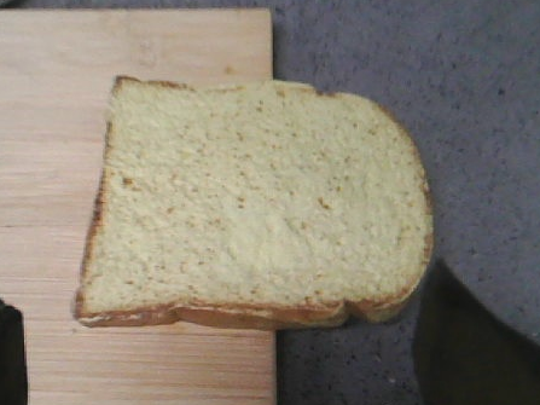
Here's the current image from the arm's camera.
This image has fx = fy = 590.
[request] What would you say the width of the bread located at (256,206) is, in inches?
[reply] 5.5 inches
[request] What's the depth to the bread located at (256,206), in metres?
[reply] 0.253 metres
